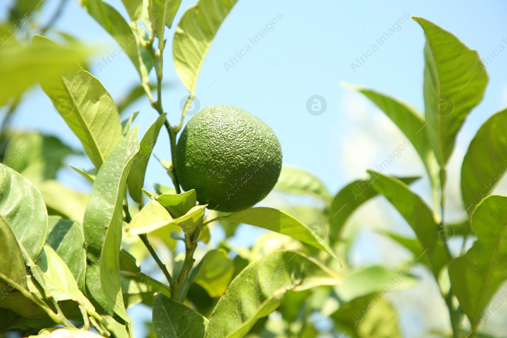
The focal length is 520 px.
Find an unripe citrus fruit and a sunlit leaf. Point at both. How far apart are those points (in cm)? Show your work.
Unripe citrus fruit: at (228, 158), depth: about 28.4 cm
Sunlit leaf: at (107, 226), depth: about 26.2 cm
Gap across the image: about 6.9 cm
Depth gap = 28.4 - 26.2 = 2.2 cm
Straight-line distance = sqrt(gap across the image^2 + depth gap^2) = sqrt(6.9^2 + 2.2^2) = 7.2 cm
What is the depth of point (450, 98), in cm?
37.0
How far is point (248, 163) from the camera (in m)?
0.287
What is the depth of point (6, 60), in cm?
16.4
